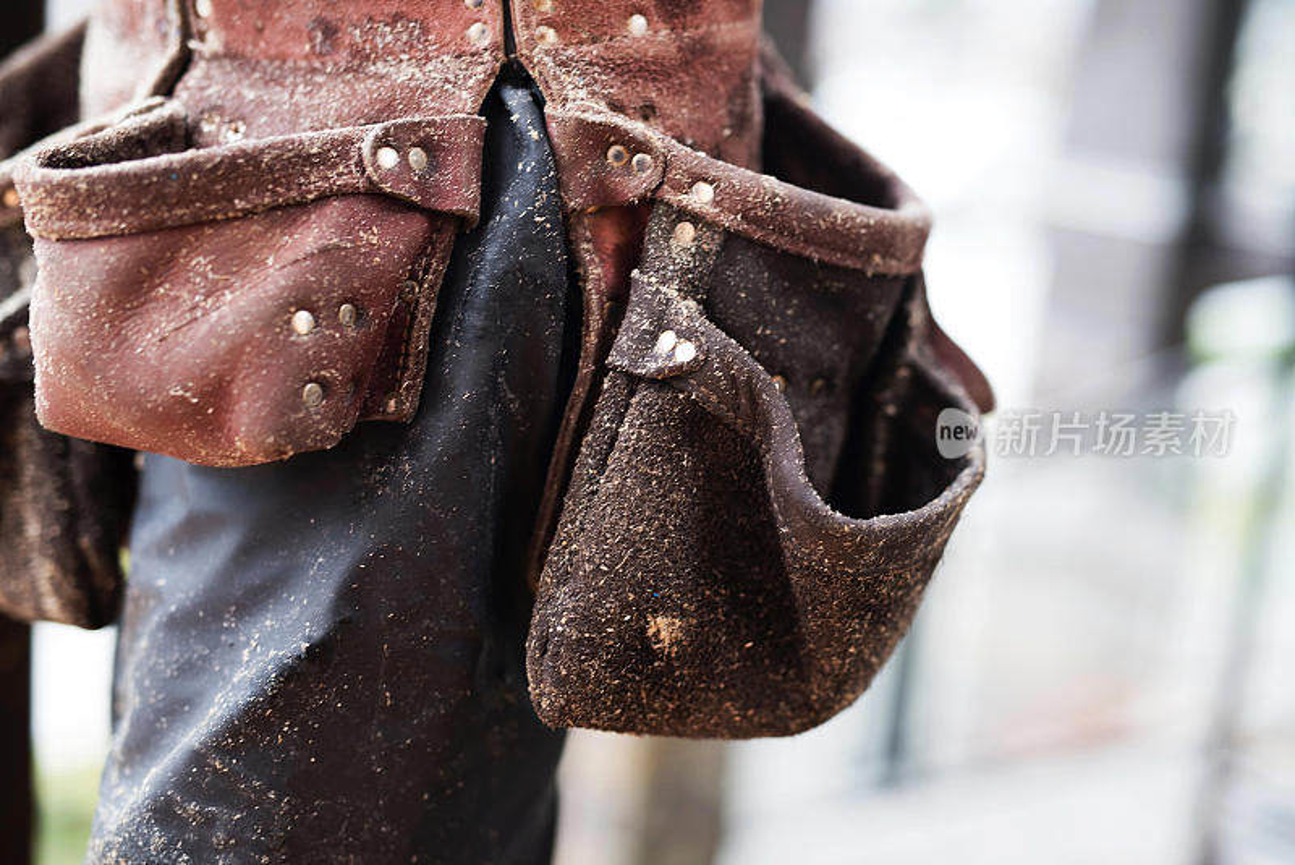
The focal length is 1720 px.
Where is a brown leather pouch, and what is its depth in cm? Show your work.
Pixel: (751, 447)
Endpoints: (698, 734), (810, 117)
Span in the image = sqrt((810 - 698)^2 + (734 - 117)^2) = 627 px
Real span ≈ 27.0 cm
Distance = focal length * real span / span in the image = 1720 * 27.0 / 627 = 74.1 cm
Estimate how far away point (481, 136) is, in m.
0.718
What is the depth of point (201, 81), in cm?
75.8
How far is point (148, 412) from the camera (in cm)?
69.2
